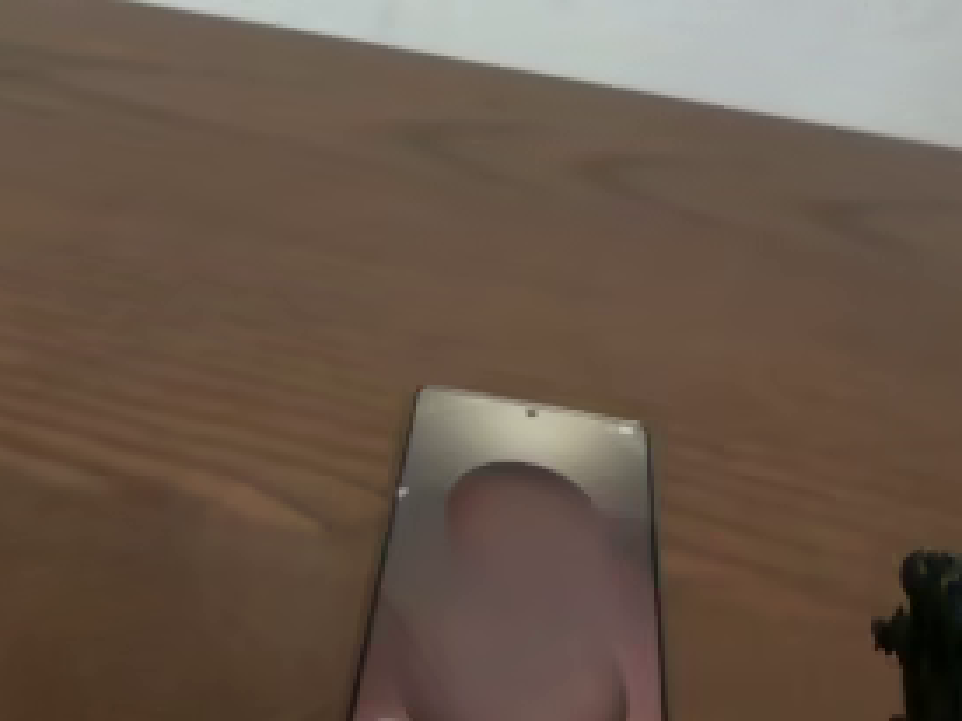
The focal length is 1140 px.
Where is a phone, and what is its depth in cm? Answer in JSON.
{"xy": [508, 712], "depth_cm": 27.5}
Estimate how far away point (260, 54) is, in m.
0.584
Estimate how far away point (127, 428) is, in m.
0.345
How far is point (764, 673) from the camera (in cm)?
30.3
